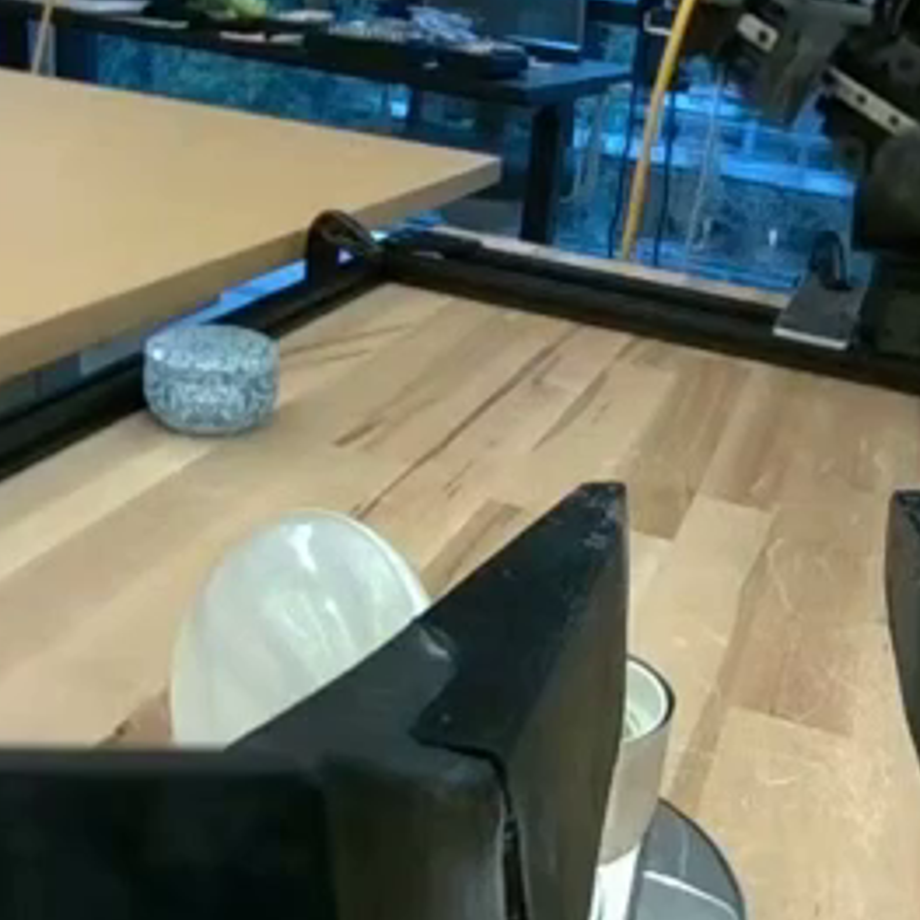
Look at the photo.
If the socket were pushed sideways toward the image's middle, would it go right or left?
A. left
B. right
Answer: A.
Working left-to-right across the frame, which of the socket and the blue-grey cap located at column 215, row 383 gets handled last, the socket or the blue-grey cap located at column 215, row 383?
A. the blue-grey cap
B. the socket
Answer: B.
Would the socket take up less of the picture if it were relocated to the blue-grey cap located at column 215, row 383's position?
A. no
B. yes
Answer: B.
